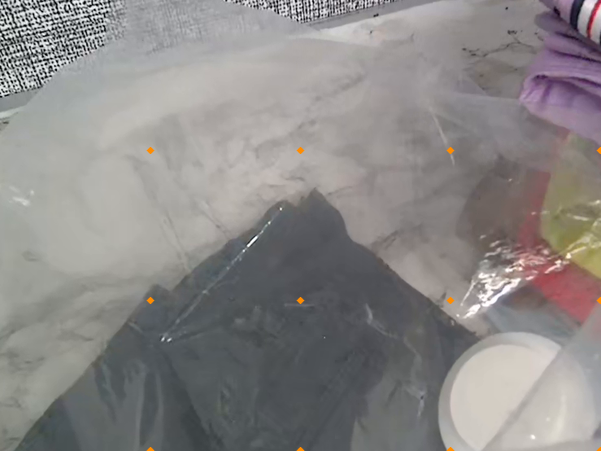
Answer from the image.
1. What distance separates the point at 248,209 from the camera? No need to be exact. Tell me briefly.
The camera is 39 cm from the point at 248,209.
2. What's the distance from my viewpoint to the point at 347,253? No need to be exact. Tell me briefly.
Roughly 36 cm.
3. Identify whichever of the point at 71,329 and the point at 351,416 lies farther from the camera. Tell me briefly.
The point at 71,329, it's more distant.
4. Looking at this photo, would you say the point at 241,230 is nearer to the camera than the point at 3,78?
Yes
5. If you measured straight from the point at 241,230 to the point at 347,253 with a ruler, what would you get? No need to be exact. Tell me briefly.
My estimate is 8 cm.
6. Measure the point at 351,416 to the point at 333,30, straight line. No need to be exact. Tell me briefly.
approx 34 cm
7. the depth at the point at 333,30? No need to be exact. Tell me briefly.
It's roughly 51 cm from the lens.
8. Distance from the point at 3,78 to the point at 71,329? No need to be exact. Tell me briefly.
It's about 25 cm.
